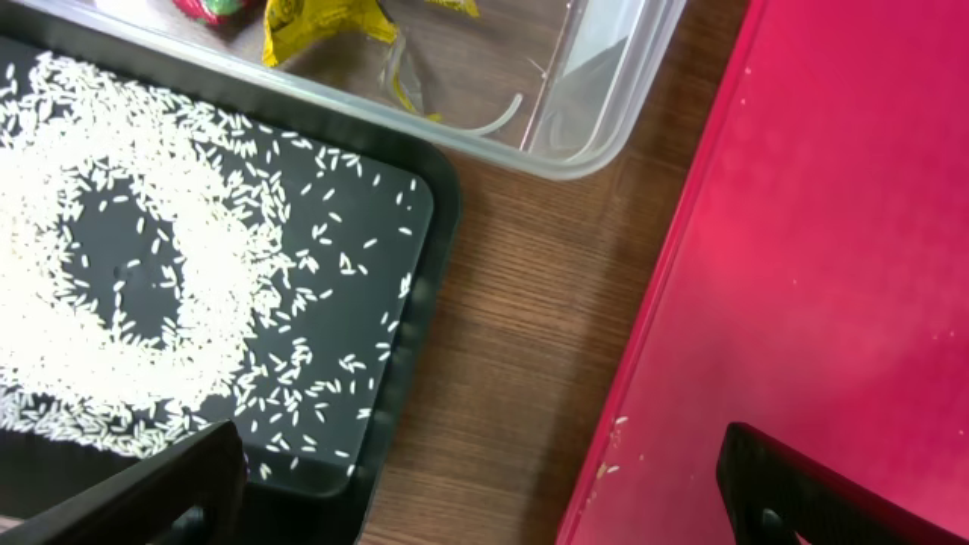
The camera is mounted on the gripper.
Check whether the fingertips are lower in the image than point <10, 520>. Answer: No.
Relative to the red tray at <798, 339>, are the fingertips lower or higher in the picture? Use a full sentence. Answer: In the picture, the fingertips appear lower than the red tray at <798, 339>.
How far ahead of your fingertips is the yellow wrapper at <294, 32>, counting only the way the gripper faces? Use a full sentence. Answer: In the pointing direction, the distance still to close between the jaws and the yellow wrapper at <294, 32> is 128 mm.
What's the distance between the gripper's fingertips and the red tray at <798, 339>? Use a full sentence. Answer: The red tray lies roughly 237 mm from the fingertips.
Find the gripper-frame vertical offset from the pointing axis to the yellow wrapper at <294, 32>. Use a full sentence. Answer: The gripper's vertical error to the yellow wrapper at <294, 32>, expressed in its own frame, is 73 mm up.
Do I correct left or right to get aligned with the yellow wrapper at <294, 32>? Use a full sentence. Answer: Measured against the claw, the yellow wrapper at <294, 32> lies left.
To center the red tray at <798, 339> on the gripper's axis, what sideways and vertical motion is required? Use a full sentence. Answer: The in-plane displacement from the gripper axis to the red tray at <798, 339> amounts to 169 mm right and 74 mm down.
